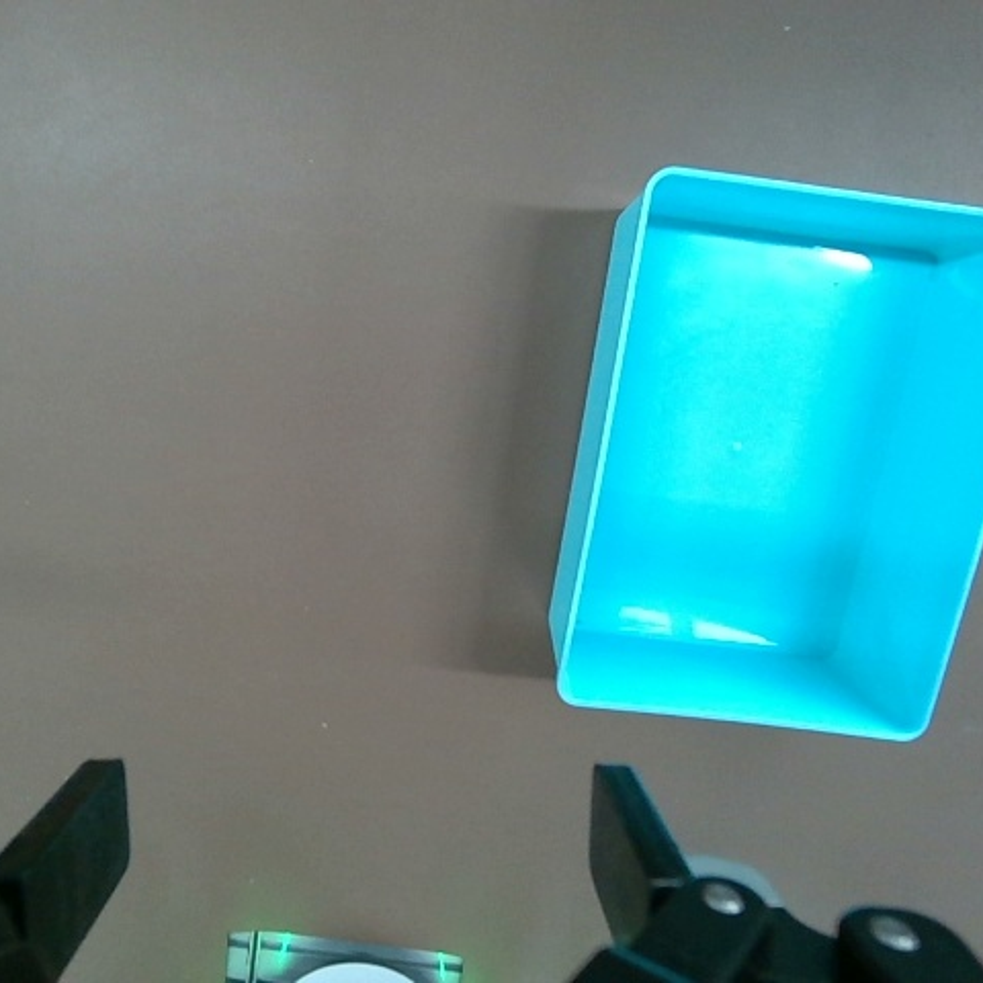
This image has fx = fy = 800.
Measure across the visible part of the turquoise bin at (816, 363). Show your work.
Physical size ≈ 31.2 cm
Opposite edges: (759, 721), (850, 193)
Size in pixels = √((850 − 759)² + (721 − 193)²) = 536 px
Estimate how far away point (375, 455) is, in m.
0.562
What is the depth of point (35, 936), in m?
0.115
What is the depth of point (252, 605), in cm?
58.7
